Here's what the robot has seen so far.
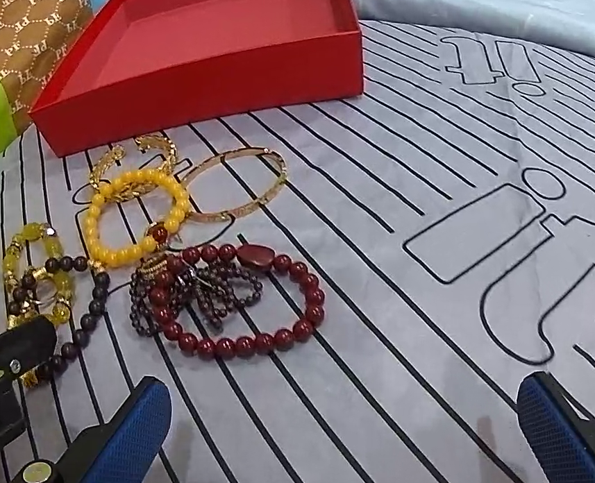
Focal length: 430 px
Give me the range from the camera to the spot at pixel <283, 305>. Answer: 17 centimeters
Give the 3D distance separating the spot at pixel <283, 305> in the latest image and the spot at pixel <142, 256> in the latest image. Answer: 8 centimeters
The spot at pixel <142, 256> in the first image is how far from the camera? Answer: 20 centimeters
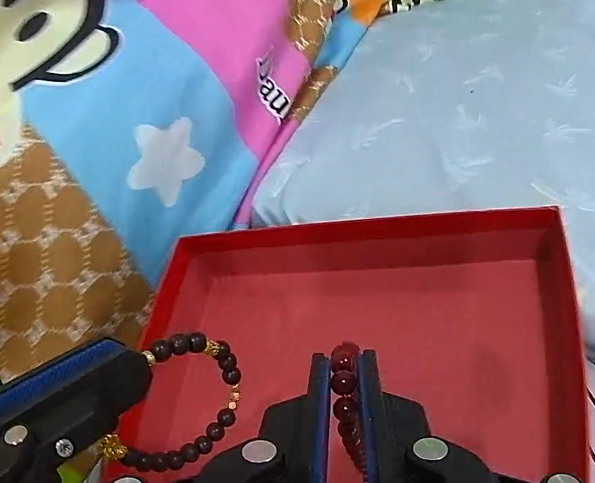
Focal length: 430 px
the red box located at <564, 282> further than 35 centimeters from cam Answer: no
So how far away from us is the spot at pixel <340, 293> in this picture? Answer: 27 centimeters
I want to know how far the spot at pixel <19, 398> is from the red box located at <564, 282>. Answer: 22 centimeters
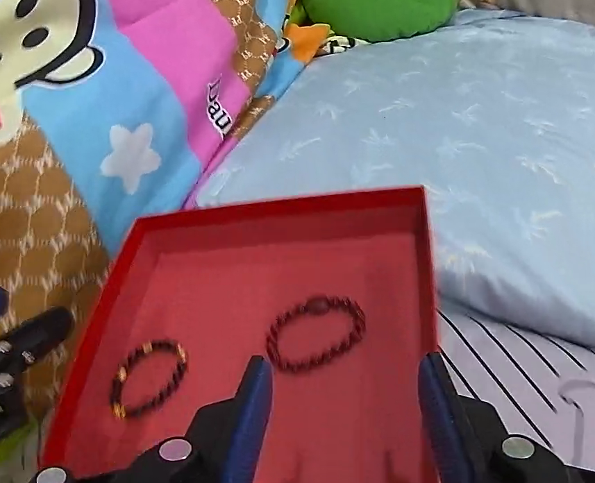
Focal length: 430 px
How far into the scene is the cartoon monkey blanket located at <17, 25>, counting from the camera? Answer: 29 centimeters
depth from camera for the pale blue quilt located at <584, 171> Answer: 35 centimeters
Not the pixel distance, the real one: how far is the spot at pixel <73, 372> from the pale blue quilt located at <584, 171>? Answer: 47 centimeters
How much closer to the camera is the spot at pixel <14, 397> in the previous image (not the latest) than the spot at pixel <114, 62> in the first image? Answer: 28 centimeters
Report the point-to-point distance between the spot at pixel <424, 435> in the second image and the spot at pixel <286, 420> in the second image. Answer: 3 centimeters
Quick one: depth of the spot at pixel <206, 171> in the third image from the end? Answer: 24 centimeters
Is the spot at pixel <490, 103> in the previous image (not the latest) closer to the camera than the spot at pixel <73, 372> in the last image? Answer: no
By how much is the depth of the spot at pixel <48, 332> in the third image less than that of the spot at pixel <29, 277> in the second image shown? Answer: 8 centimeters
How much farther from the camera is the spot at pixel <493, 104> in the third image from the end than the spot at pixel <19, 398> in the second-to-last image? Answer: 17 centimeters
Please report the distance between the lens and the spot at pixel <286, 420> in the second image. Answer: 9 centimeters
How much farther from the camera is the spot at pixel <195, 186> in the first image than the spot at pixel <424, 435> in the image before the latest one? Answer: 15 centimeters
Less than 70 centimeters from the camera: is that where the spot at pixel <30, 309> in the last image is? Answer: yes
